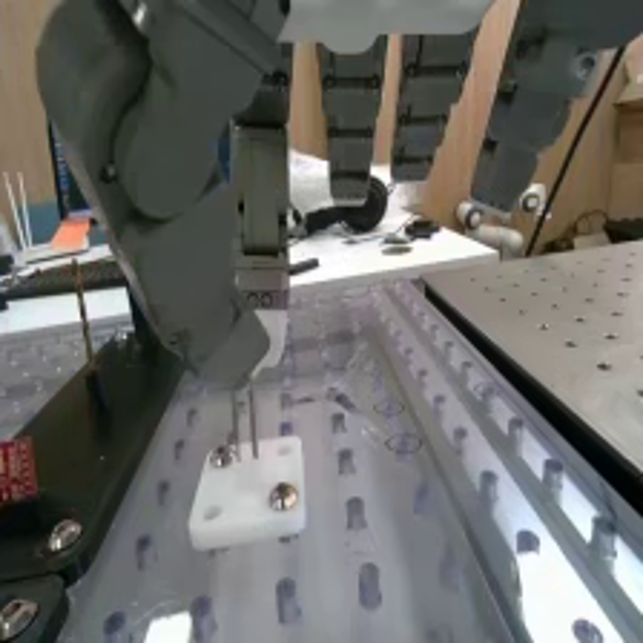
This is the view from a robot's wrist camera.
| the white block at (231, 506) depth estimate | 13.7 centimeters |
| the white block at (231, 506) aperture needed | 2.6 centimeters |
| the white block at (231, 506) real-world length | 4.0 centimeters |
